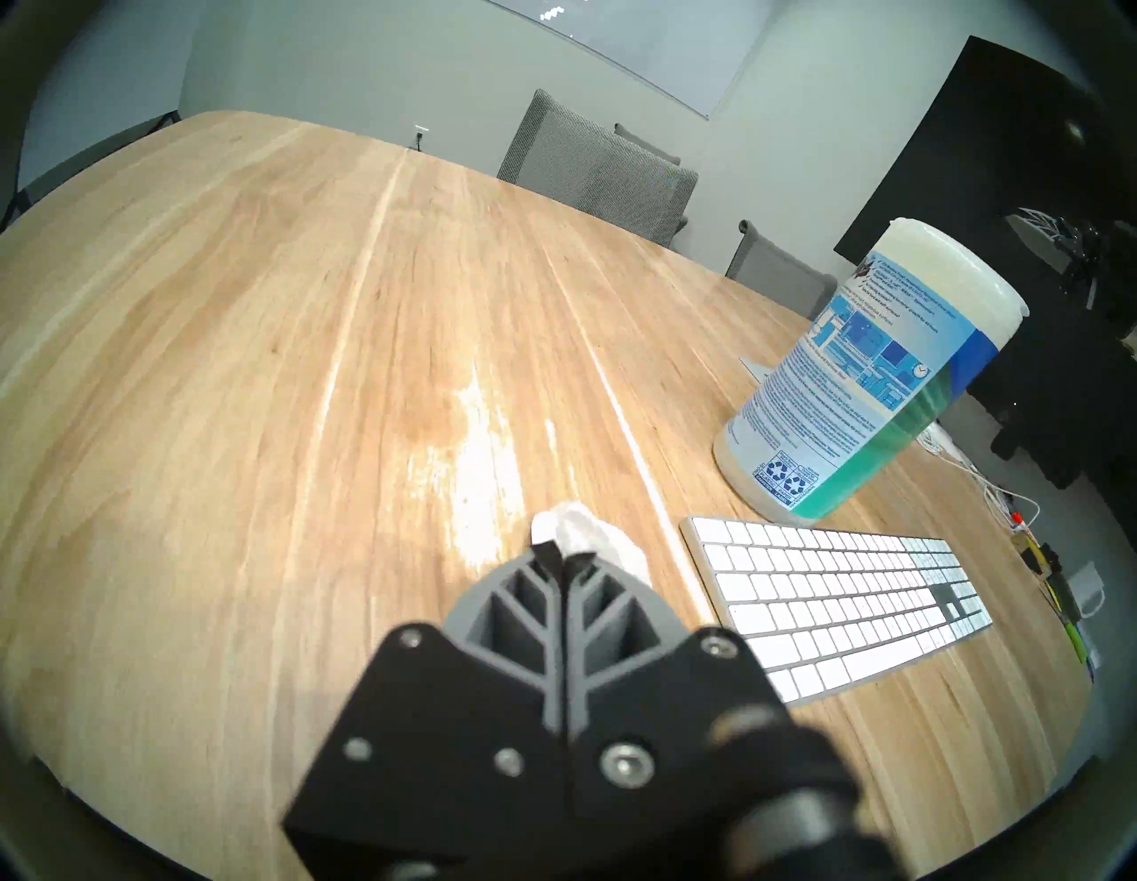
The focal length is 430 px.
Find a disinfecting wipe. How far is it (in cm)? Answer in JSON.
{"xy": [921, 316], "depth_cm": 21.7}
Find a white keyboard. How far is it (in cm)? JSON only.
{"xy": [835, 610], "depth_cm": 26.0}
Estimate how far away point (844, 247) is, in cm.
135.7
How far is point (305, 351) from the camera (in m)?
0.23
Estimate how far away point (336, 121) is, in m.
1.95
